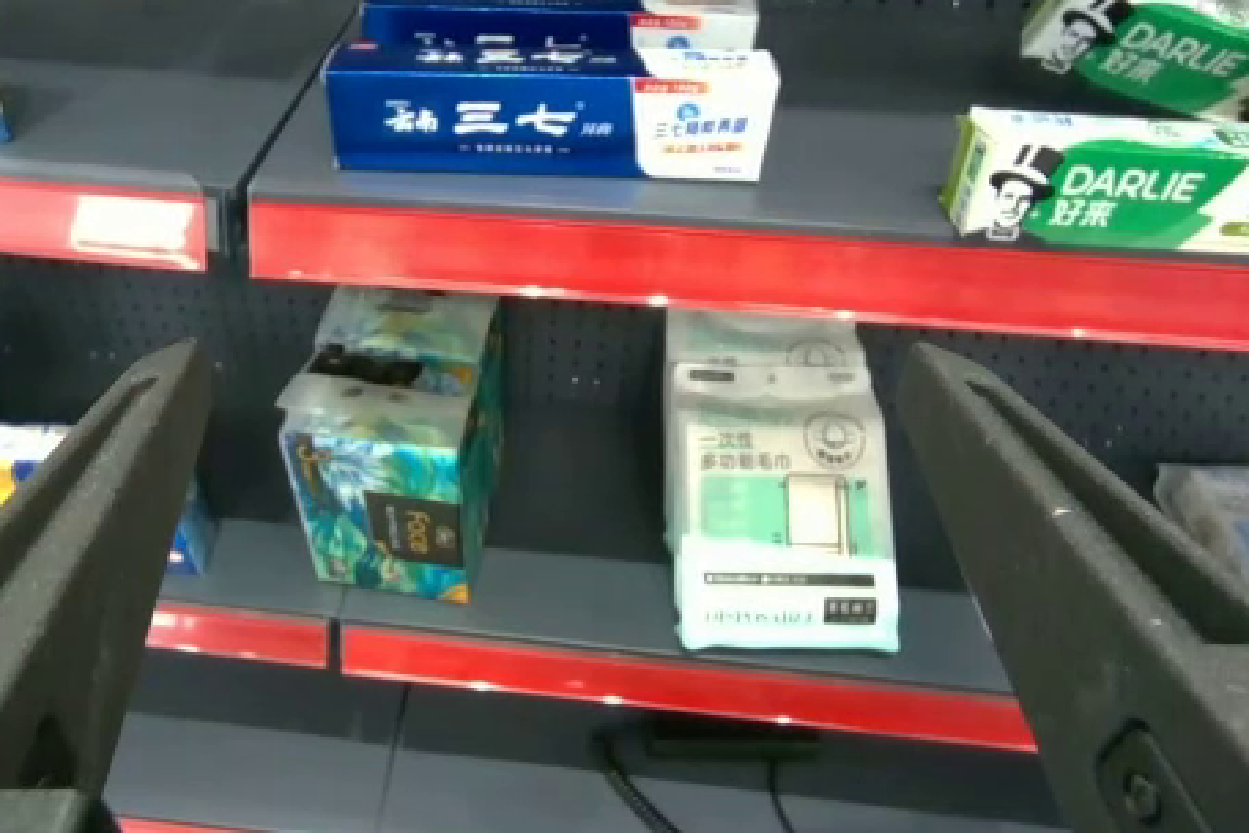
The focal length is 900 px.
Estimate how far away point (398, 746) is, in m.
1.012
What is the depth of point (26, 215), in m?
0.483
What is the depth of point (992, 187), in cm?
42.6
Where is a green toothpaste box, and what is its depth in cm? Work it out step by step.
Location: (1069, 179)
Opposite edges: (1154, 247), (1161, 121)
Size in pixels = sqrt((1161 - 1154)**2 + (247 - 121)**2) = 126 px
Physical size ~ 5.8 cm
Depth = focal length * physical size / size in pixels = 900 * 5.8 / 126 = 41.4 cm
